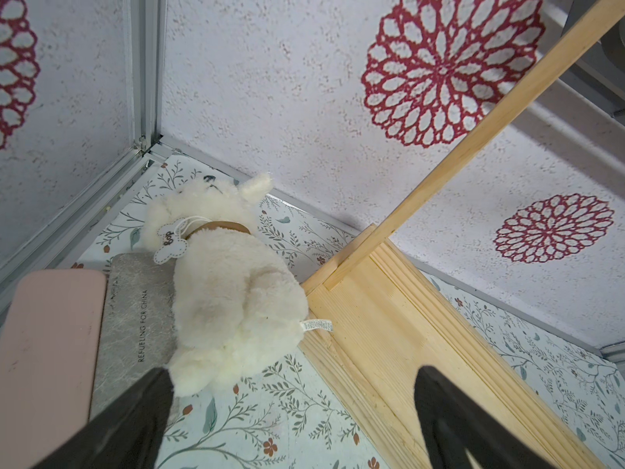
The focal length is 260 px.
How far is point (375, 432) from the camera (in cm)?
31.4
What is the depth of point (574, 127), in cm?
37.1
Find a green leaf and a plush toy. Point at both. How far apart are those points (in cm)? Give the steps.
Green leaf: pixel (209, 422), depth ≈ 25.9 cm
Plush toy: pixel (241, 303), depth ≈ 21.9 cm
Offset in the image plane ≈ 12.7 cm
Depth offset = 25.9 - 21.9 = 4.0 cm
Total distance = √(offset in the image plane² + depth offset²) = √(12.7² + 4.0²) = 13.3 cm
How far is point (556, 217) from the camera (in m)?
0.468
